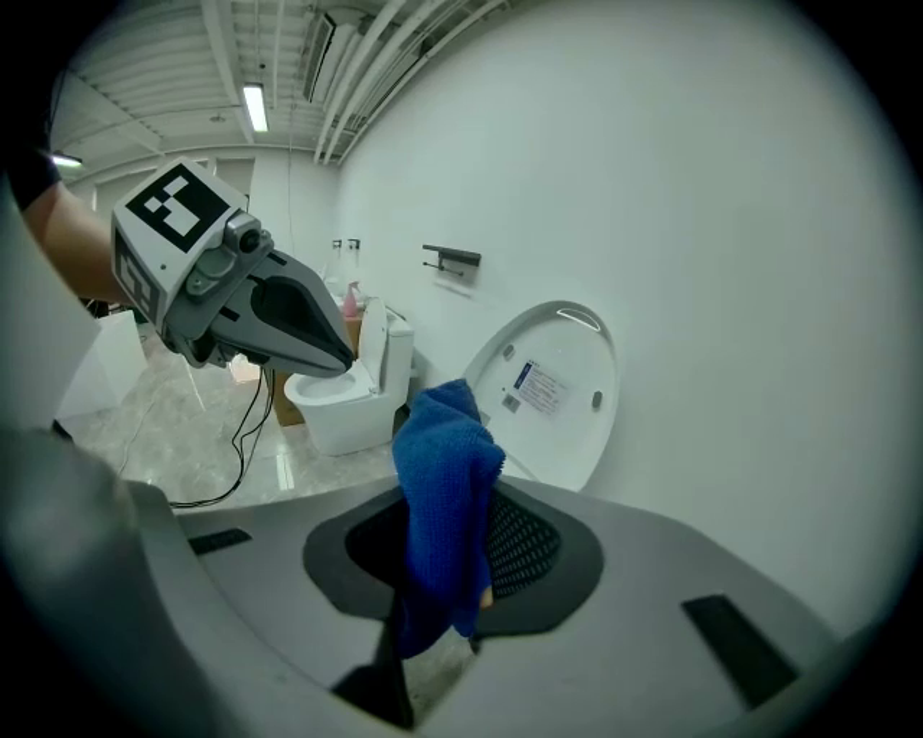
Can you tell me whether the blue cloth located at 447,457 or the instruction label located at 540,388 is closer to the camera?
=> the blue cloth
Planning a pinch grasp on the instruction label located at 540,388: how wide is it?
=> roughly 0.137 m
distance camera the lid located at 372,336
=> roughly 1.036 m
